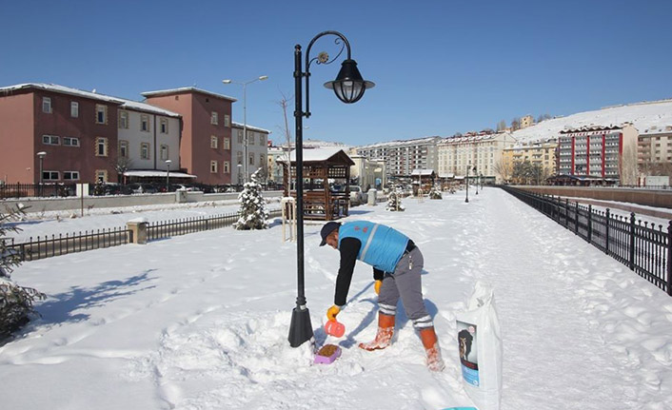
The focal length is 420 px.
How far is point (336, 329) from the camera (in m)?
4.258
